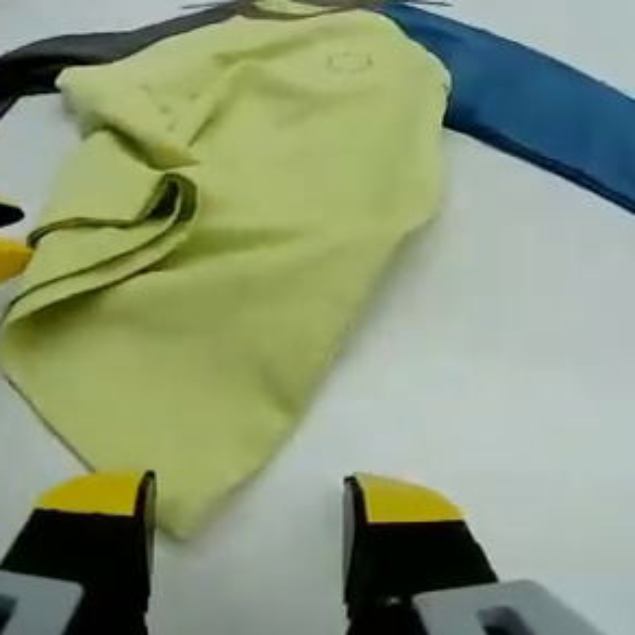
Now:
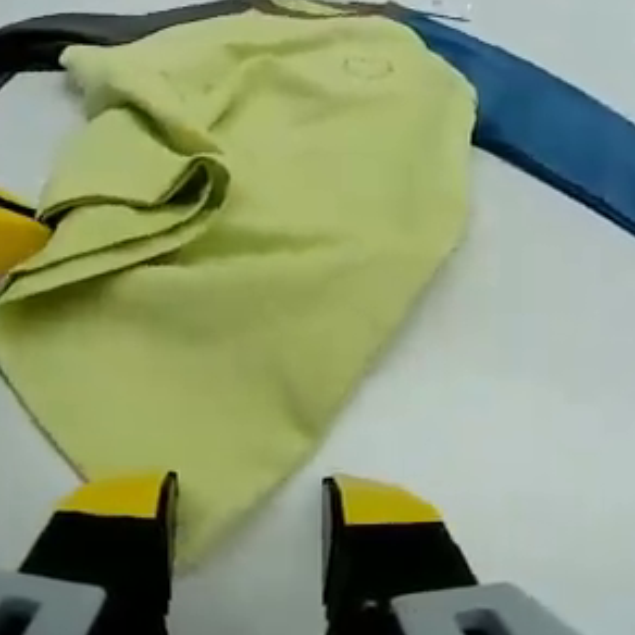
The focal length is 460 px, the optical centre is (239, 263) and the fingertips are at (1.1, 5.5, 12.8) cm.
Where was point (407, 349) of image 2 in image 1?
[379, 329]
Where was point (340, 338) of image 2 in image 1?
[316, 323]
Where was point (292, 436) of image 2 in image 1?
[273, 417]
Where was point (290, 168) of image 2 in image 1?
[271, 169]
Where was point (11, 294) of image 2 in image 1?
[17, 312]
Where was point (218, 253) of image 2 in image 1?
[203, 254]
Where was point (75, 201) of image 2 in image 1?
[55, 224]
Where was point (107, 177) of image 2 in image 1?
[88, 198]
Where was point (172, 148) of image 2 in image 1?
[151, 165]
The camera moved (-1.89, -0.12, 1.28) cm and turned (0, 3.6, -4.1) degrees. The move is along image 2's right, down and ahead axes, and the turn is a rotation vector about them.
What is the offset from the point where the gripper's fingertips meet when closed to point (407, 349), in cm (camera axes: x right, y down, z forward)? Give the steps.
Same point in image 1: (379, 329)
Lens distortion: too large to triangulate
Depth by eye ≈ 14.4 cm
Right of the camera ≈ 5.6 cm
Down from the camera ≈ 2.8 cm
Offset = (right, down, depth) − fingertips = (5.6, 2.8, 14.4) − (1.1, 5.5, 12.8) = (4.5, -2.7, 1.6) cm
Between the fingers? no
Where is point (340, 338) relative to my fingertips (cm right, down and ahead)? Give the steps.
Same point in image 1: (316, 323)
Lens distortion: small
Corrected for the turn = (316, 323) rotated by (0, -3.6, 4.1) degrees = (282, 327)
Parallax in x = 282 − 340 = -58 px
Pixels from centre = 282 − 239 = 43 px
Depth = (focal length × move right − pixels from centre × move ahead) / parallax = (460 × (-1.89) − 43 × 1.28) / (-58) = (-869.4 − 55.04) / (-58) = -924.44 / (-58) = 15.9 cm
Right of the camera ≈ 3.6 cm
Down from the camera ≈ 2.7 cm
Offset = (right, down, depth) − fingertips = (3.6, 2.7, 15.9) − (1.1, 5.5, 12.8) = (2.5, -2.8, 3.1) cm
Between the fingers? no
